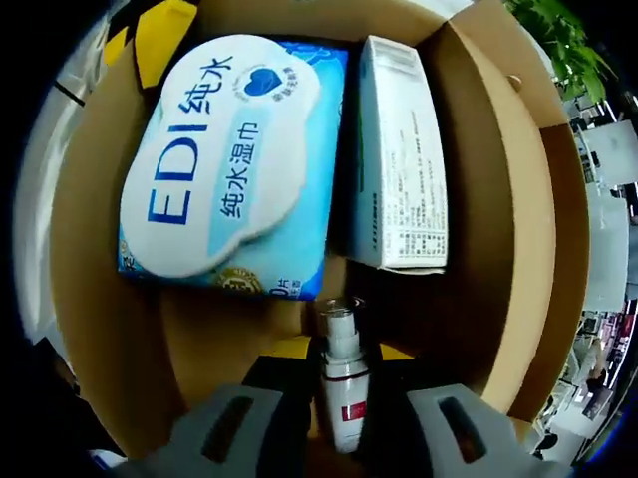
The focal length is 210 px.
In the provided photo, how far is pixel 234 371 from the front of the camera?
10.8 centimetres

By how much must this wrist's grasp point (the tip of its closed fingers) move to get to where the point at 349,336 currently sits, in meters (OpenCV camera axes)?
(-0.004, -0.007, -0.026)

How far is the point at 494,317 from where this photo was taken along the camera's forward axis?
50 millimetres

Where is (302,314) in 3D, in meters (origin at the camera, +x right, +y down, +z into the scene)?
(-0.020, 0.043, 0.120)

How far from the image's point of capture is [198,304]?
105 millimetres

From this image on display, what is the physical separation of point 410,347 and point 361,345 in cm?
2.8

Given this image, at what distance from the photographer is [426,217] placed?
67mm

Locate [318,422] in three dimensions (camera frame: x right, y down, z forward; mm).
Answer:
(-14, 141, 119)

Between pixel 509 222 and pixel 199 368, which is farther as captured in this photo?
pixel 199 368

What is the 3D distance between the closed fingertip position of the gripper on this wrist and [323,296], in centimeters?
3.0

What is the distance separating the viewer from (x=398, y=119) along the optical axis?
67 millimetres

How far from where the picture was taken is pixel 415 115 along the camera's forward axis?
0.069 meters

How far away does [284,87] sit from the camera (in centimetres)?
6.1

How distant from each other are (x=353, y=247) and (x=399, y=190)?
39 millimetres

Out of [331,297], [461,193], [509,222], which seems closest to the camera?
[509,222]

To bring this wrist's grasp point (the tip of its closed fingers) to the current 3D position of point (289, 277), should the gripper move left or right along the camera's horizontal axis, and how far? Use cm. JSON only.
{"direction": "left", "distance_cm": 2.8}

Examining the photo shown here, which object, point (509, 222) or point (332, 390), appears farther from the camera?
point (332, 390)

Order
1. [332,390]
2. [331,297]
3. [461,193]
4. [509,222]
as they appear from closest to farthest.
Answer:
[509,222] < [461,193] < [332,390] < [331,297]

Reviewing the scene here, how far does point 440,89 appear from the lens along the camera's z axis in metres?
0.071

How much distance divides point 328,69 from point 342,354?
144 mm

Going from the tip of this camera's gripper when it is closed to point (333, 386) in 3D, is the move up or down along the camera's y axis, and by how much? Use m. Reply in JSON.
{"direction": "down", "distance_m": 0.026}

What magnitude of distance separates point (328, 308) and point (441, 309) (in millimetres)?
59

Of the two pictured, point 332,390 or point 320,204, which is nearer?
point 320,204

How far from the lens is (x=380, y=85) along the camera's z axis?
67 mm

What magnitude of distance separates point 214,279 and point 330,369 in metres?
0.076

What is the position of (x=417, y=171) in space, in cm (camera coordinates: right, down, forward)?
(2.9, -2.5, 6.7)

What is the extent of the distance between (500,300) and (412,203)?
1.75 inches
